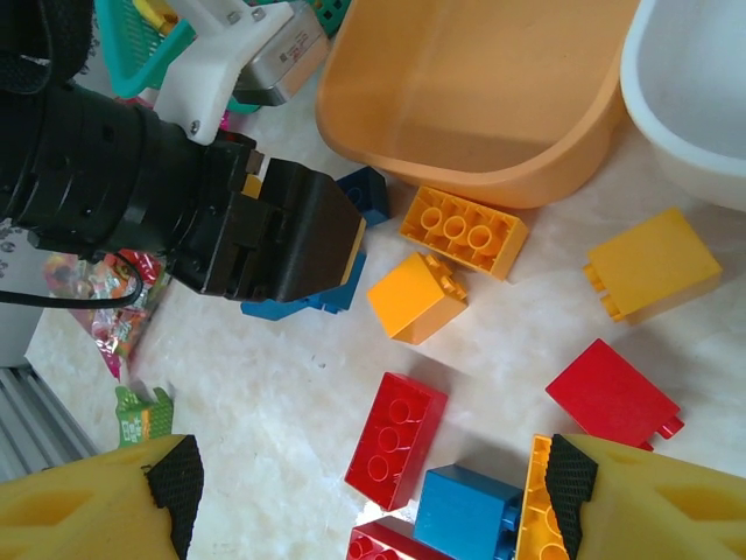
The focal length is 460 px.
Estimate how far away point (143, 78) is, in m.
0.312
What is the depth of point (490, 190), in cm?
21.5
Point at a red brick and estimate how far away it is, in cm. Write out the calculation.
Location: (396, 436)
Edges: (373, 501), (419, 381)
Size in pixels = sqrt((419 - 373)^2 + (501 - 381)^2) = 129 px
True size: about 6.6 cm
Distance = focal length * true size / size in pixels = 460 * 6.6 / 129 = 23.5 cm
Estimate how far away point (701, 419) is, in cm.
18.9
